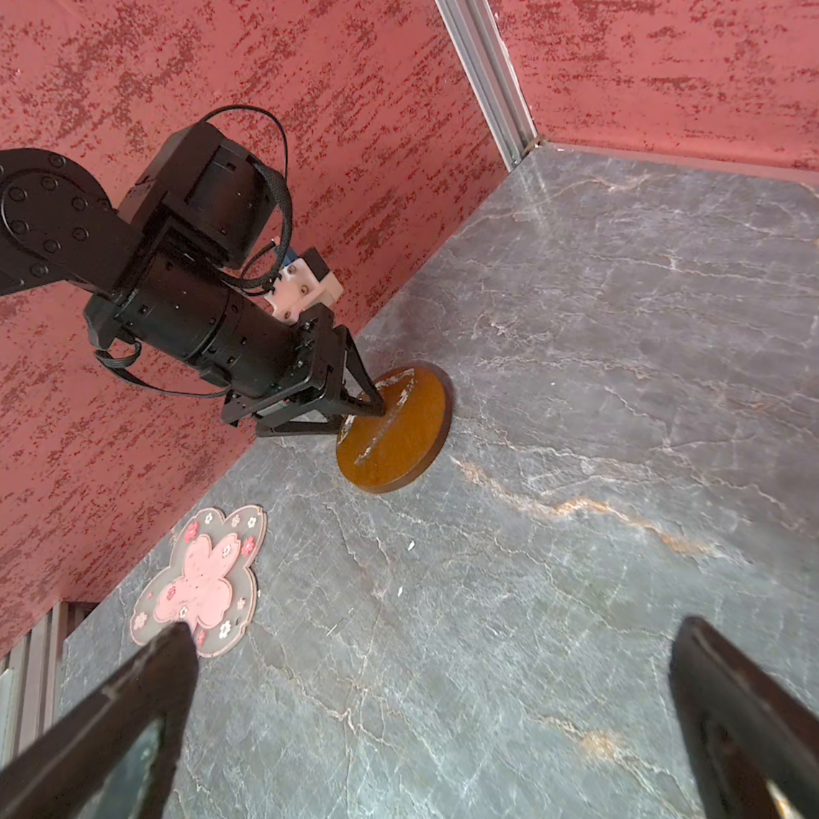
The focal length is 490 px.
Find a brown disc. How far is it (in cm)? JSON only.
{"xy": [388, 448], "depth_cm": 39.2}
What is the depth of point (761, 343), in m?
0.295
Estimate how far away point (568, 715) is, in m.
0.241
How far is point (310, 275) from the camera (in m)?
0.404
